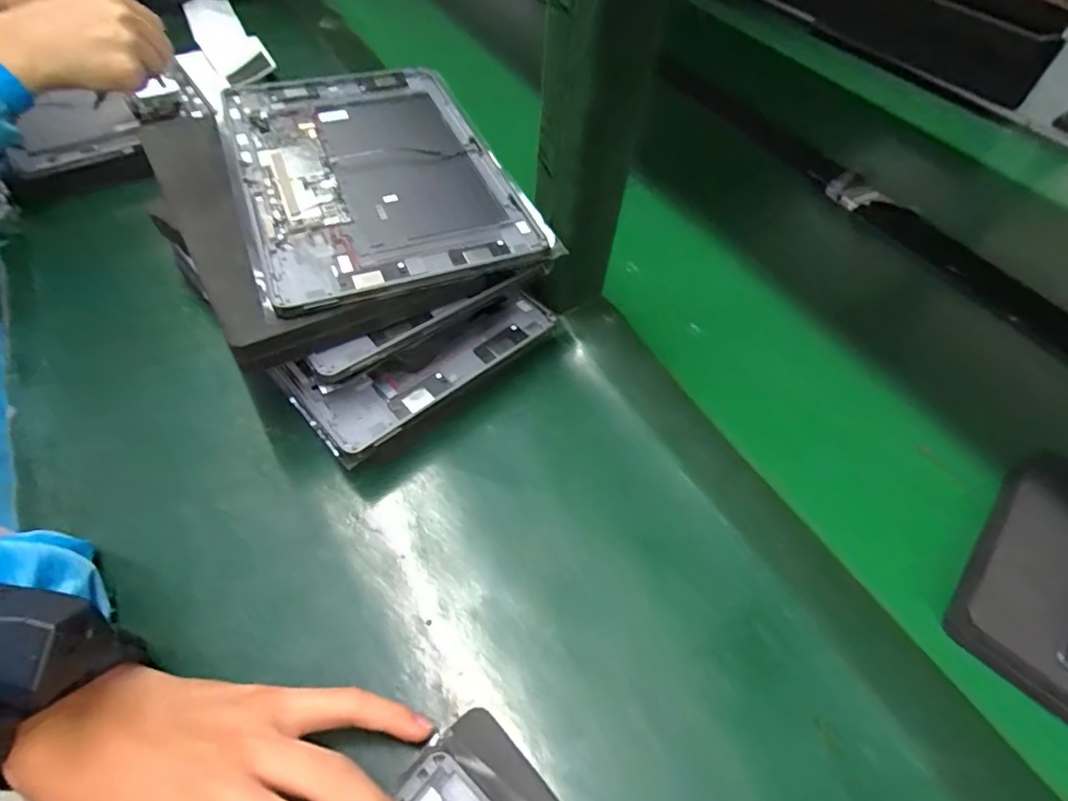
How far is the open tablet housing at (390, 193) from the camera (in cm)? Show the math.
Edge pixels: (262, 305), (557, 238)
True size ~ 21.3 cm
Size in the image = sqrt((557 - 262)**2 + (305 - 238)**2) = 303 px
Focal length ~ 560 px
Depth = focal length * true size / size in the image = 560 * 21.3 / 303 = 39.4 cm
